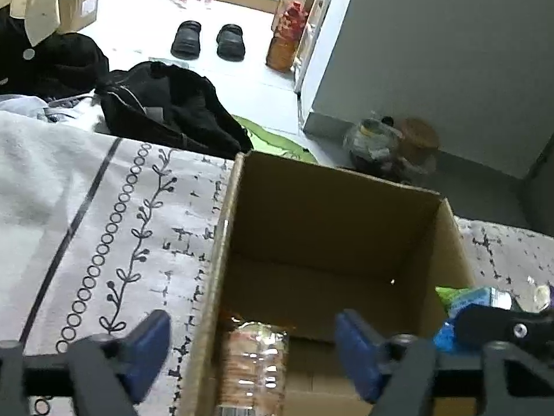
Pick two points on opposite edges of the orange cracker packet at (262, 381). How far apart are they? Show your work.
Physical span ≈ 3.7 cm
Edges: (221, 376), (285, 384)
Apparent span = √((285 - 221)² + (384 - 376)²) = 64 px
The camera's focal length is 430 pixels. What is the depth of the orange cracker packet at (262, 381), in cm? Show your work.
Distance from the camera = focal length × physical span / apparent span = 430 × 3.7 / 64 = 24.9 cm
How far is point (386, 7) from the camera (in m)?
1.110
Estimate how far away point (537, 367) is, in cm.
7.5
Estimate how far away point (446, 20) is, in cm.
110.7
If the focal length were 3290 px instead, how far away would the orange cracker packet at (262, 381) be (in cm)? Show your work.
Distance from the camera = focal length × physical span / apparent span = 3290 × 3.7 / 64 = 190.2 cm
